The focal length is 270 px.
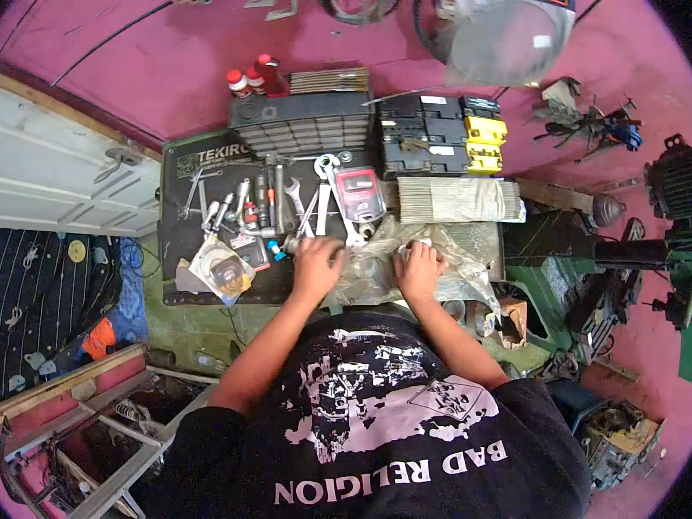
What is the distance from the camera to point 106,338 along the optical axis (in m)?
1.277

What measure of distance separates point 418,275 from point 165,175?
773mm

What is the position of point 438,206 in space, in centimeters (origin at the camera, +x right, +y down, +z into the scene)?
(22.2, -12.5, 60.4)

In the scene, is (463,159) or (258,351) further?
(463,159)

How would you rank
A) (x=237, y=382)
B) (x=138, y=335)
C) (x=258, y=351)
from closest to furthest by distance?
(x=237, y=382), (x=258, y=351), (x=138, y=335)

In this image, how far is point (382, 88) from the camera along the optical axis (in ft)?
1.952

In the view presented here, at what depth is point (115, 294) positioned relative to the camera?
4.315 feet

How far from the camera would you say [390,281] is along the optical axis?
672 mm

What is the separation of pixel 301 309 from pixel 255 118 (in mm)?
399

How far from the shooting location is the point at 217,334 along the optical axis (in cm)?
142.8

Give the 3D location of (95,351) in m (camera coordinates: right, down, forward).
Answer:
(-1.884, 0.708, 1.243)

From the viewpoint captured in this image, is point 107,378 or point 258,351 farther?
point 107,378

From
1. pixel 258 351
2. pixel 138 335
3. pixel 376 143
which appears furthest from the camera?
pixel 138 335

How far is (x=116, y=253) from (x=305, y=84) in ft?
5.895

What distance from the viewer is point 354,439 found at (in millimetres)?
219

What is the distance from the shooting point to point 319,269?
52.1cm

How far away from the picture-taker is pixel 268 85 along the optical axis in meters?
0.442

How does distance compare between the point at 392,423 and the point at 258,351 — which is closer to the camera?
the point at 392,423

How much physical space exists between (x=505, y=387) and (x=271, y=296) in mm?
562

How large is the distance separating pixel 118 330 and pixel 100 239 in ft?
2.178

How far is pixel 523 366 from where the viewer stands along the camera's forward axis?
1.427 metres

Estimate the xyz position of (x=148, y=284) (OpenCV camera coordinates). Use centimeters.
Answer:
(-129.9, 16.8, 140.5)

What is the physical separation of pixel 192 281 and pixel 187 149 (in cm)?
40.3
